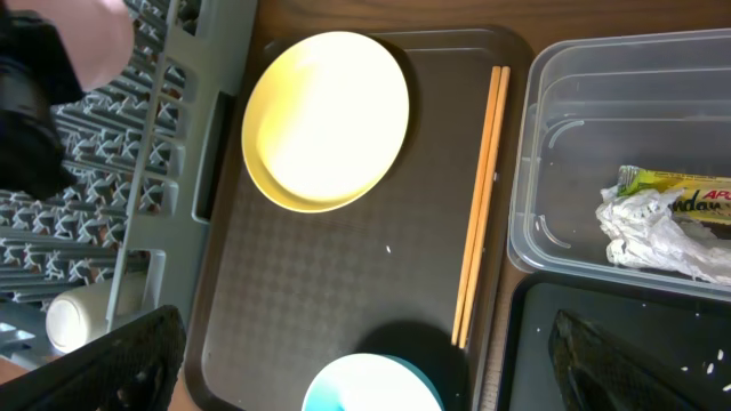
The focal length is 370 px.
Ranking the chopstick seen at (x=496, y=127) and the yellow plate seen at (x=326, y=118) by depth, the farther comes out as the yellow plate.
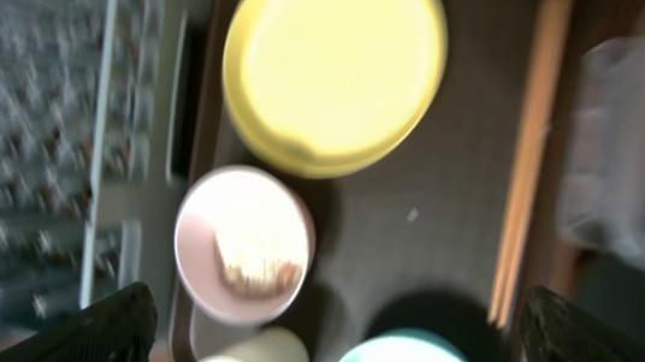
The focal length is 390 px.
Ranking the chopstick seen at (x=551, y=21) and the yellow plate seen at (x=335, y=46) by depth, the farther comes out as the yellow plate.
